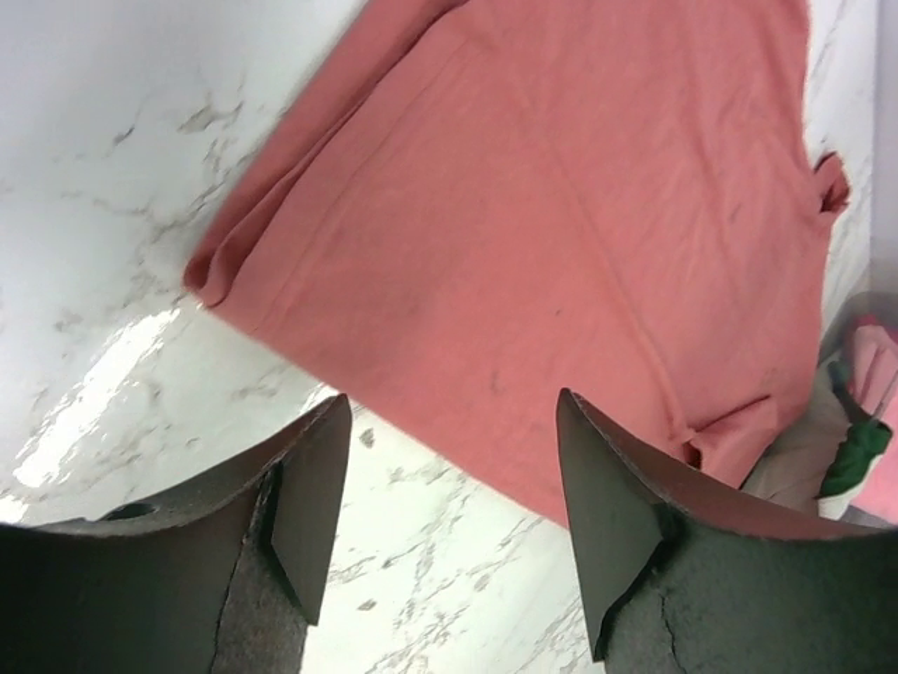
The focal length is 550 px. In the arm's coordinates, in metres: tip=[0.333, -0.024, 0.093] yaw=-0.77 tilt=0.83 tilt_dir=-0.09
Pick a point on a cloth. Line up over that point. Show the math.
Cloth: pixel (515, 200)
Going straight down, the gripper lands at: (315, 327)
Error right in the picture ≈ 0.102 m
Error up in the picture ≈ 0.037 m
Picture right, in the arm's axes = (cos(yaw), sin(yaw)) = (cos(-0.77), sin(-0.77)) = (0.718, -0.696)
Picture up, in the arm's axes = (-sin(yaw), cos(yaw)) = (0.696, 0.718)
Move = error right × picture right + error up × picture up = 0.102 × (0.718, -0.696) + 0.037 × (0.696, 0.718) = (0.099, -0.044) m
Goal = tip + move = (0.333, -0.024) + (0.099, -0.044) = (0.432, -0.068) m
Distance to move = √(0.099² + (-0.044)²) = 0.108 m
Lined up before the move (within 0.02 m)? 0.108 ≥ 0.02, so no
